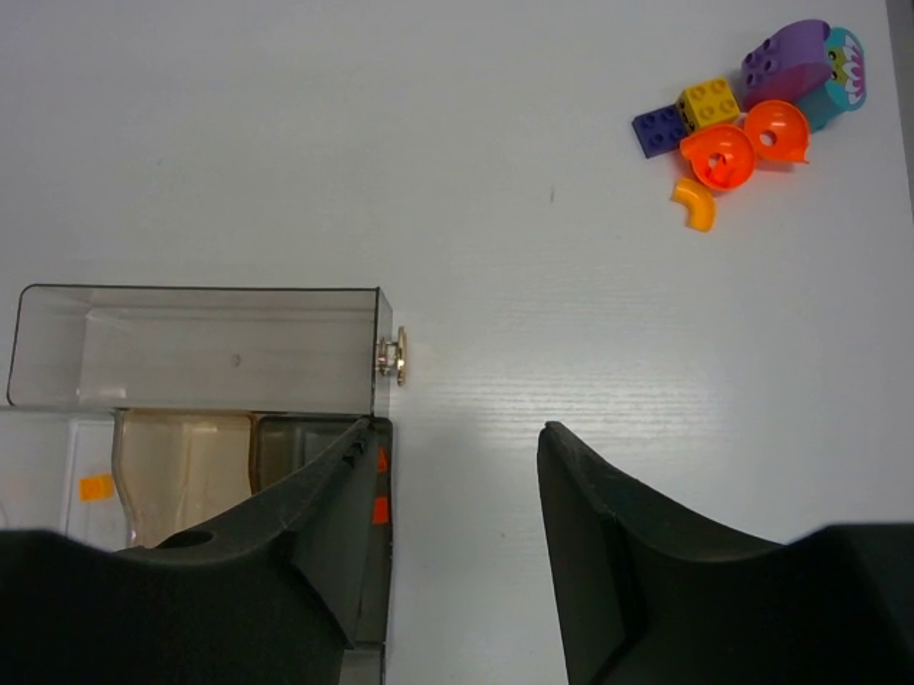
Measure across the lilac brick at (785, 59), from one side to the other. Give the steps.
Physical size ≈ 5.1 cm
Opposite edges: (780, 30), (793, 102)
Size in the image = √((793 − 780)² + (102 − 30)²) = 73 px
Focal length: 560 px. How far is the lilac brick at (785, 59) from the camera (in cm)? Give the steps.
Distance = focal length × physical size / size in the image = 560 × 5.1 / 73 = 39.1 cm
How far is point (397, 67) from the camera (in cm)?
42.8
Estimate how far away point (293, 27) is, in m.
0.432
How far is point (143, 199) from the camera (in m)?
0.413
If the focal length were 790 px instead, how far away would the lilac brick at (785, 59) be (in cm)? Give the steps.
Distance = focal length × physical size / size in the image = 790 × 5.1 / 73 = 55.2 cm
